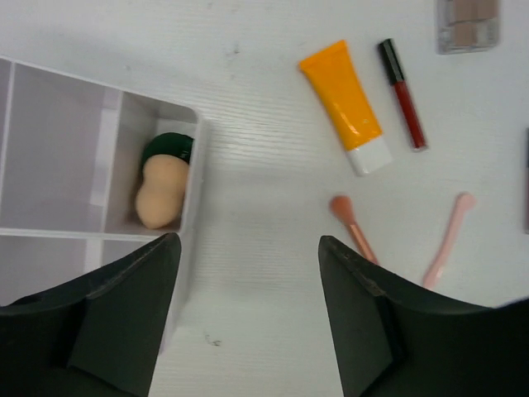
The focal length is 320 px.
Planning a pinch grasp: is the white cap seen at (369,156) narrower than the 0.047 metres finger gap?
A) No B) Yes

B)

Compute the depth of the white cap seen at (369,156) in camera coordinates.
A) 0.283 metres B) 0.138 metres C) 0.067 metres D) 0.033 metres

A)

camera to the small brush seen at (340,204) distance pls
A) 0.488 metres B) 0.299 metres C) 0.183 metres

B)

